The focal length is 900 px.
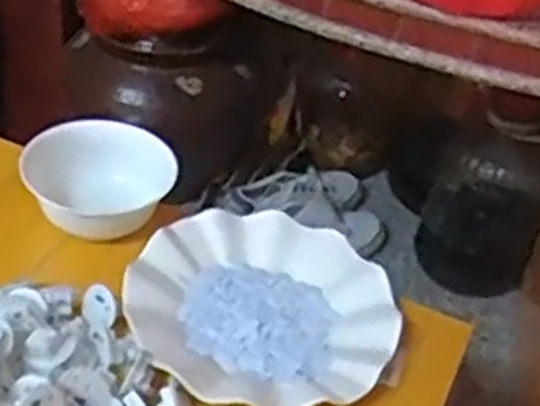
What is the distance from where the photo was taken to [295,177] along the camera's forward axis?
1403 mm

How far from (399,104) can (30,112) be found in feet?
2.082

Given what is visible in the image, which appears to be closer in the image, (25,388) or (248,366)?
(25,388)

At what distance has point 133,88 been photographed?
1254 millimetres

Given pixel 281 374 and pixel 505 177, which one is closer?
pixel 281 374

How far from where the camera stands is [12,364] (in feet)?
1.783

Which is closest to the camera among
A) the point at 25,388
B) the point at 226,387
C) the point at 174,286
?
the point at 25,388

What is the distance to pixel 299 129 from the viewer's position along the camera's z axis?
4.917ft

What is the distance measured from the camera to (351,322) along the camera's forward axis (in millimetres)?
631

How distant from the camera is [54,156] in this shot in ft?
2.264

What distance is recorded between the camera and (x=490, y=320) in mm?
1330

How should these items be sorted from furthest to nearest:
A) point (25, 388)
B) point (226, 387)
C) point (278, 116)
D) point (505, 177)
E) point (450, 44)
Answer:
point (278, 116) → point (505, 177) → point (450, 44) → point (226, 387) → point (25, 388)

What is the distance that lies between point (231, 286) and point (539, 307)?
784 millimetres

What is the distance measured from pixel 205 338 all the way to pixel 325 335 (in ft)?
0.275

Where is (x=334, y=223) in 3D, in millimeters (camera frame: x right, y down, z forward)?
(97, 31, 1376)

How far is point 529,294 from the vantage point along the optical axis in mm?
1314

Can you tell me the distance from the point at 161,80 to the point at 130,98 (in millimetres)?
51

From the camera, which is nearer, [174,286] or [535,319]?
[174,286]

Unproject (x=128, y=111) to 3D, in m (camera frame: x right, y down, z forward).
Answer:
(-0.201, -0.131, 1.275)

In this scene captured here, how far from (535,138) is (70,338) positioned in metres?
0.803

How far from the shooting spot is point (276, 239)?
687 mm

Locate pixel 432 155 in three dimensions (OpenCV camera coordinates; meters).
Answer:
(0.253, -0.075, 1.440)

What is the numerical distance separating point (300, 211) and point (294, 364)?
773 mm
